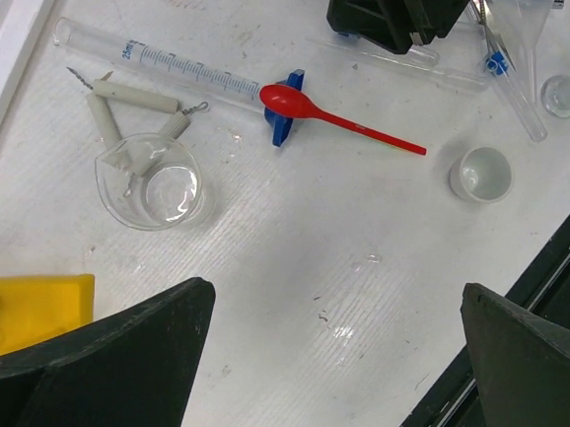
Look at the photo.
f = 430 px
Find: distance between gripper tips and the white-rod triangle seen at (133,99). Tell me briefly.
Roughly 0.246 meters.
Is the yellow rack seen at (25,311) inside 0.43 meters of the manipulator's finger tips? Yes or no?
yes
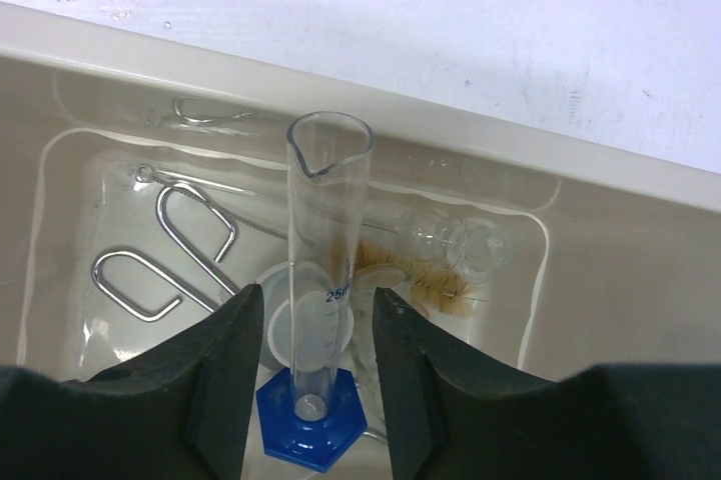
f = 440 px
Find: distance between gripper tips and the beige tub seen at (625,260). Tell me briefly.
Roughly 0.144 meters.
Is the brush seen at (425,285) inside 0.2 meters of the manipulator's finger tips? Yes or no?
yes
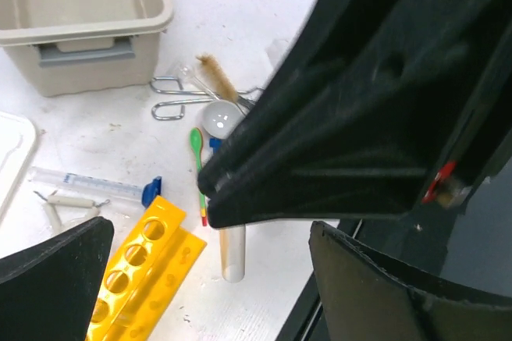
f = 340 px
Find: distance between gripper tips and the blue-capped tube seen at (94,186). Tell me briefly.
Roughly 0.345 meters.
